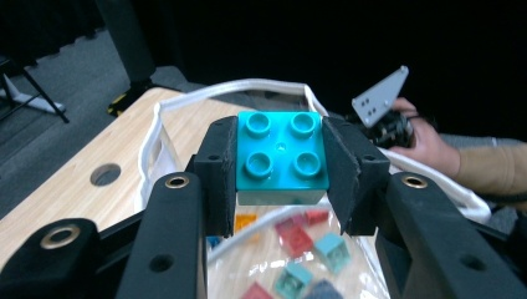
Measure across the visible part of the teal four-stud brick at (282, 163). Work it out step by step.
Physical size ≈ 4.2 cm
Opposite edges: (282, 111), (282, 204)
Size in pixels = 204 − 111 = 93 px
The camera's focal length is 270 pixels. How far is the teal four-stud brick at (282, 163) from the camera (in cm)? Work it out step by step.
Depth = focal length × physical size ÷ size in pixels = 270 × 4.2 ÷ 93 = 12.2 cm
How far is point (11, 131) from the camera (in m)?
1.530
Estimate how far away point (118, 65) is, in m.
2.027
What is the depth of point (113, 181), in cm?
45.5
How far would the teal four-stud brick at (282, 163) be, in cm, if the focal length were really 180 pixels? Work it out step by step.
Depth = focal length × physical size ÷ size in pixels = 180 × 4.2 ÷ 93 = 8.1 cm
